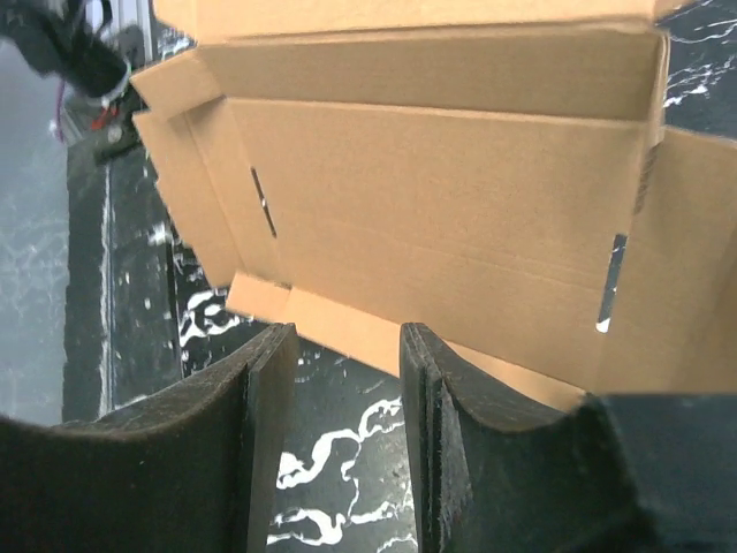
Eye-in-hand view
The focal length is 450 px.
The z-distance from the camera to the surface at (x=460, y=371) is 9.7 centimeters.
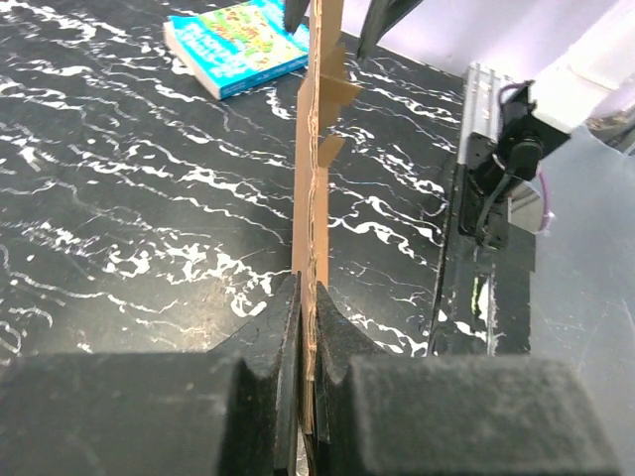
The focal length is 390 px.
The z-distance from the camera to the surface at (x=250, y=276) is 41.8 centimeters.
